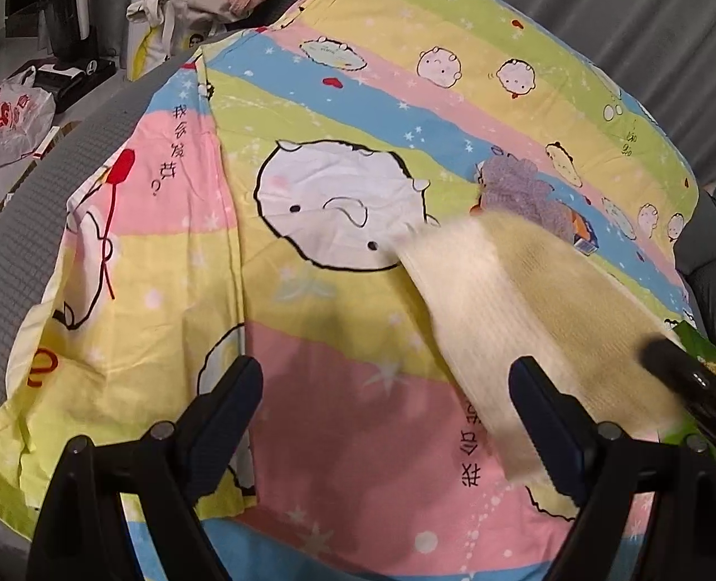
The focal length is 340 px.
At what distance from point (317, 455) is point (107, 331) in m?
0.129

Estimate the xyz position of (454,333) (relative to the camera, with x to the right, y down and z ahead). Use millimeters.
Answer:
(57, 26, 197)

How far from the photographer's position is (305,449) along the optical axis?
16.1 cm

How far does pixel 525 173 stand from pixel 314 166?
0.707 ft

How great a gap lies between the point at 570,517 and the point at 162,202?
36.0cm

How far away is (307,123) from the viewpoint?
29.9cm

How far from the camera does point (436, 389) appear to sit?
209mm

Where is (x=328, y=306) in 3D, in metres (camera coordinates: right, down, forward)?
(-0.018, 0.010, 0.213)

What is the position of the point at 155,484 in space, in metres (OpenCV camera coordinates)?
(-0.045, 0.042, 0.056)

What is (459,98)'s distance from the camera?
0.474 m

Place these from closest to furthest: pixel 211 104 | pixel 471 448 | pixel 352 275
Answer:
pixel 471 448 < pixel 352 275 < pixel 211 104

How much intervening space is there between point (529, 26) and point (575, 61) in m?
0.118

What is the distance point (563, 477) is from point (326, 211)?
22.8 cm

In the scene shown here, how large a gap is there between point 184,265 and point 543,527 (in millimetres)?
285

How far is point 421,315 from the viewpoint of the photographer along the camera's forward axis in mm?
237

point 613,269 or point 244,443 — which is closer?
point 244,443

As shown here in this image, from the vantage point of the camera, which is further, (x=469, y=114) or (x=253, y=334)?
(x=469, y=114)

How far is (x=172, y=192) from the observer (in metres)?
0.204

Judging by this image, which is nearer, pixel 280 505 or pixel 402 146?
pixel 280 505

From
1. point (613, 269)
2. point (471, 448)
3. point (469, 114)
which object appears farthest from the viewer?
point (469, 114)

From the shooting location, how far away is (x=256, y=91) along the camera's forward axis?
0.295 m

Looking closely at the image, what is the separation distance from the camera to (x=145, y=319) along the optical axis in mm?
159

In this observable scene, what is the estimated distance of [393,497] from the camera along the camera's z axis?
0.160m
